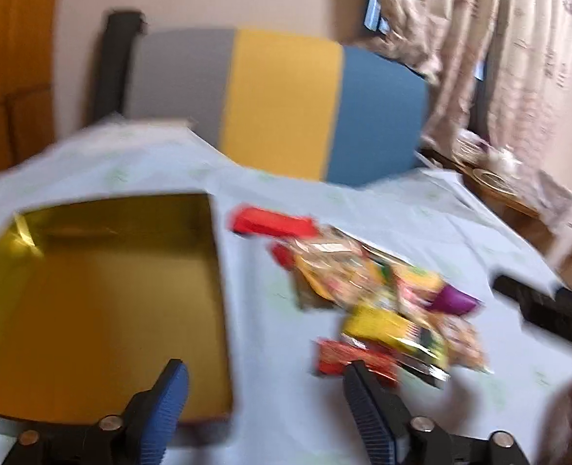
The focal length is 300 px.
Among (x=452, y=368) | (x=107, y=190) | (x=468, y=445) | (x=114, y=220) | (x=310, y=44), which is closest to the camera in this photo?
(x=468, y=445)

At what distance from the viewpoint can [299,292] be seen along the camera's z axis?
1.020 feet

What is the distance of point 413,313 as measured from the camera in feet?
0.924

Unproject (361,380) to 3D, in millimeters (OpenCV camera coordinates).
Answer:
(27, 49, 90)

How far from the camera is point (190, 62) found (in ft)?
2.909

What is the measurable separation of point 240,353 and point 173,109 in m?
0.955

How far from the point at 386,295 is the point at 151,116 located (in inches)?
38.75

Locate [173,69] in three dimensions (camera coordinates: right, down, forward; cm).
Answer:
(-37.5, -59.2, 88.6)

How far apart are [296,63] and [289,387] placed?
101.6 cm

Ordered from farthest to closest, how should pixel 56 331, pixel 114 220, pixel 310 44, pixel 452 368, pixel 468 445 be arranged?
pixel 310 44
pixel 114 220
pixel 452 368
pixel 56 331
pixel 468 445

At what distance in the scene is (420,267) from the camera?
16.19 inches

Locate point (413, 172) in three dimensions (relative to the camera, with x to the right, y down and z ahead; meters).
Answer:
(0.465, -0.233, 1.014)

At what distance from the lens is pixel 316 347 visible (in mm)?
254

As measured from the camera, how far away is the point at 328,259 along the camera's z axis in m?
0.336

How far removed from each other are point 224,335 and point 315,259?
13.5 cm

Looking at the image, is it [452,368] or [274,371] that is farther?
[452,368]

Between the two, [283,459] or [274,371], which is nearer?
[283,459]

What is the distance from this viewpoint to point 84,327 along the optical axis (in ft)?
0.718

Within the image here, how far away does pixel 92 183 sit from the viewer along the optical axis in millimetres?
426

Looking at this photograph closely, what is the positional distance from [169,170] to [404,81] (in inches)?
37.83

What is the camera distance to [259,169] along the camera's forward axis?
1059 millimetres

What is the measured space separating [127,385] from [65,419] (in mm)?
62

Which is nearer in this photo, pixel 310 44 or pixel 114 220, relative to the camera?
pixel 114 220
